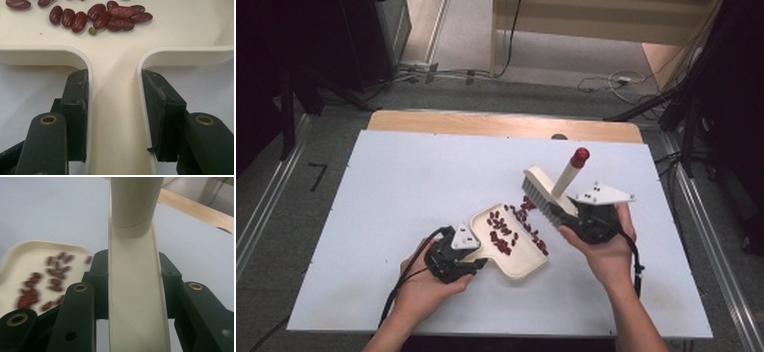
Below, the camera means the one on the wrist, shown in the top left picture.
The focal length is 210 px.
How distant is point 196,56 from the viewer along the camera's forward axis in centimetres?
10.2

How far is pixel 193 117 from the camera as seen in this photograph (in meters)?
0.07

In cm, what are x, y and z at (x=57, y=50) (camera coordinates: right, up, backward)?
(-2.7, 1.7, -9.1)

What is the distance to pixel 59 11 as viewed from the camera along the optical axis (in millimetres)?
125

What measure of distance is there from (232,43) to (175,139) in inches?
3.04

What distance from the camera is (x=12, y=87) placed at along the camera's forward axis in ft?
0.40

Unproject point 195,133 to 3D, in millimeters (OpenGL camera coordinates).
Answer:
(22, -13, -64)

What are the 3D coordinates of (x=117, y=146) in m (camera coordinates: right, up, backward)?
(0.000, -0.026, -0.092)

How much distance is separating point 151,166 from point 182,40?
0.07 m

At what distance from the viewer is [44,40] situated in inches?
4.66

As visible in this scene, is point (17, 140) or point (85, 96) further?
point (17, 140)

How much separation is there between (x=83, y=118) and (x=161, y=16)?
0.299 feet

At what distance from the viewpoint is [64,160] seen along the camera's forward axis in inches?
2.03

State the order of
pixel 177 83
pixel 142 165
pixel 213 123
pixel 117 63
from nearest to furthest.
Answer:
pixel 213 123 → pixel 142 165 → pixel 117 63 → pixel 177 83

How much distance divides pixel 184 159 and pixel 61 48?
0.07 meters

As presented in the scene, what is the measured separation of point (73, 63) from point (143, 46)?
0.136 ft

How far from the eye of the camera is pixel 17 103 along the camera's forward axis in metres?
0.12

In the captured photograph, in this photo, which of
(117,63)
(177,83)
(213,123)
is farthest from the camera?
(177,83)

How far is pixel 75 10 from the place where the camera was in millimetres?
133

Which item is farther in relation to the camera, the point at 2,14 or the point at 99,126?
the point at 2,14

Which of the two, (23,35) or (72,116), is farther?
(23,35)

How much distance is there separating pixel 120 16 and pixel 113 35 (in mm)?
13

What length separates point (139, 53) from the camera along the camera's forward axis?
4.56 inches
